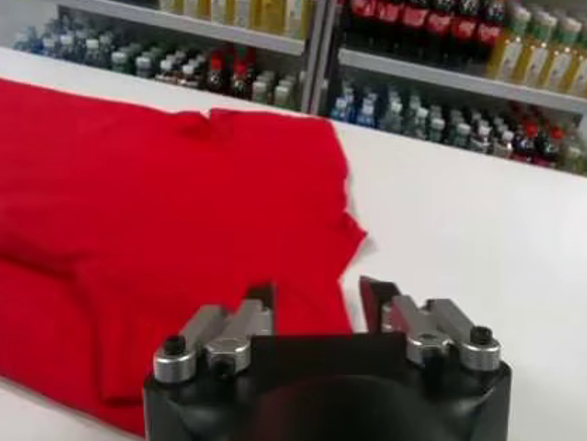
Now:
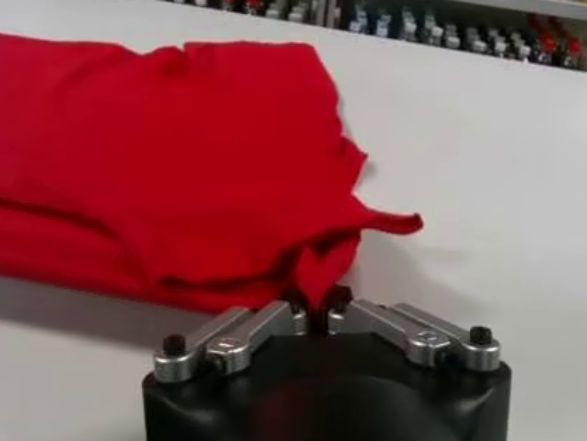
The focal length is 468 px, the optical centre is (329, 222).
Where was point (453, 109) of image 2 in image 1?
[441, 214]
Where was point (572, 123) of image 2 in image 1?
[568, 234]
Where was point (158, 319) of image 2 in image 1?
out of view
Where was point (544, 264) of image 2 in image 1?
[552, 433]
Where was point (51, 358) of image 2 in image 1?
out of view
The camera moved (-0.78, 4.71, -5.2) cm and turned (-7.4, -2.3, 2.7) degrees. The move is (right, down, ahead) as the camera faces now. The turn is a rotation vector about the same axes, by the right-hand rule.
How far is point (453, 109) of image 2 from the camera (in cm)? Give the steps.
Match in image 1: (441, 214)
Lens distortion: small
Corrected for the turn = (441, 214) rotated by (7.4, 2.3, -2.7) degrees = (461, 147)
Parallax in y = 147 - 109 = 38 px
Pixels from centre = 147 - 222 = -75 px
Depth = (focal length * move down - pixels from centre * move ahead) / parallax = (468 * 4.71 - (-75) * (-5.2)) / 38 = (2204.28 - 390) / 38 = 1814.28 / 38 = 47.7 cm
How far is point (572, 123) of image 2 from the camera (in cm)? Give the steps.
Match in image 1: (568, 234)
Lens distortion: small
Corrected for the turn = (568, 234) rotated by (7.4, 2.3, -2.7) degrees = (593, 161)
Parallax in y = 161 - 123 = 38 px
Pixels from centre = 161 - 222 = -61 px
Depth = (focal length * move down - pixels from centre * move ahead) / parallax = (468 * 4.71 - (-61) * (-5.2)) / 38 = (2204.28 - 317.2) / 38 = 1887.08 / 38 = 49.7 cm
